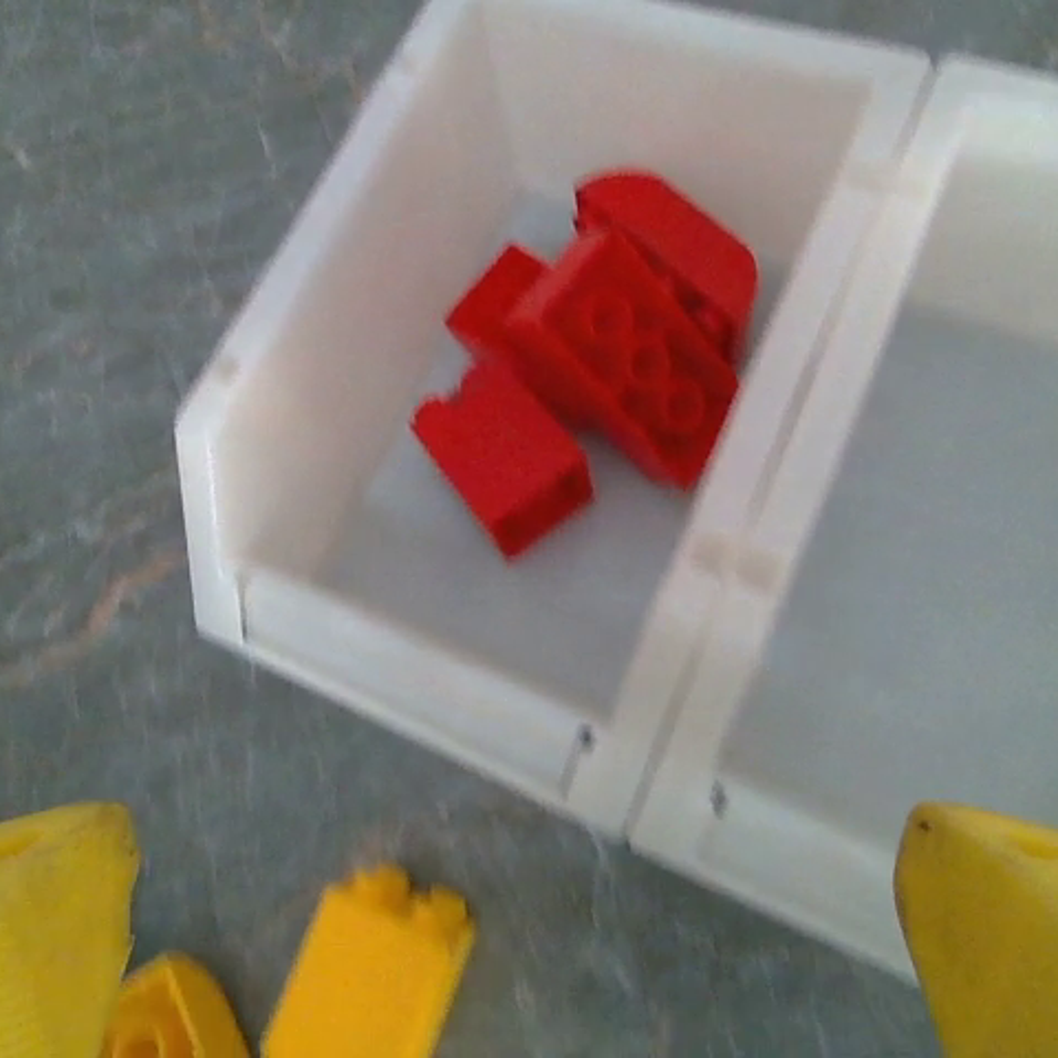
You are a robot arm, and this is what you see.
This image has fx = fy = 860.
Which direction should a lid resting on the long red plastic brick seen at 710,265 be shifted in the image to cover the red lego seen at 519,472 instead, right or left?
left
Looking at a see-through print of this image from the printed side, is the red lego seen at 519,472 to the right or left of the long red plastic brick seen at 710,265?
left
